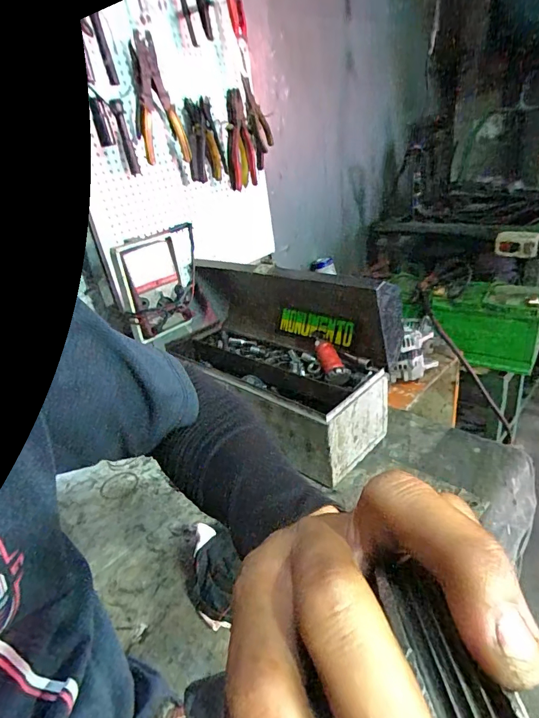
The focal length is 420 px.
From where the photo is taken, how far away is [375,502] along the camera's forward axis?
0.122 m

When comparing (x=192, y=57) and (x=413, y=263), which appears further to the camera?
(x=413, y=263)

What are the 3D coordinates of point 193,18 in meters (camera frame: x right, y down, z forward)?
(-0.149, -0.665, 0.818)

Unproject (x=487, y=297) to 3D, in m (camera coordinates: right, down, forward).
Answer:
(0.609, -0.173, 1.173)

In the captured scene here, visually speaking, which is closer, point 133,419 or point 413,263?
point 133,419

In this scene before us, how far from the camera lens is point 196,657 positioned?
513 millimetres

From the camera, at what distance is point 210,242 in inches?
39.42

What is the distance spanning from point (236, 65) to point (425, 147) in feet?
2.252

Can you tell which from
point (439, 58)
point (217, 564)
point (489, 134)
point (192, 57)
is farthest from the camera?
point (489, 134)

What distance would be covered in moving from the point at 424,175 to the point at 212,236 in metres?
0.852

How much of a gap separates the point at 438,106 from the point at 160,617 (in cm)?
148.4

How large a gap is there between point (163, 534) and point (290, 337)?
18.71 inches

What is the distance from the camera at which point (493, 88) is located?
120.2 centimetres

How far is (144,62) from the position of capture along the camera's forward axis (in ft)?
2.541

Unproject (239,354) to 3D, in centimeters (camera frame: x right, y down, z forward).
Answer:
(-7.0, -1.1, 96.9)

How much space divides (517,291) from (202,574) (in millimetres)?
1132

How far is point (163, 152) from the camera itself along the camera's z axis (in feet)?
2.919

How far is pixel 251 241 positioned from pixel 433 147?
0.729 m

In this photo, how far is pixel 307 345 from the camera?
90.0cm

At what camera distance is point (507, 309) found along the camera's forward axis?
45.17 inches

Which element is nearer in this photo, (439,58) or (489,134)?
(439,58)

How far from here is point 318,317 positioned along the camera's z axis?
88.4 centimetres

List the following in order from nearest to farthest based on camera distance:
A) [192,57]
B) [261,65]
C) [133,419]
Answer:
1. [133,419]
2. [192,57]
3. [261,65]
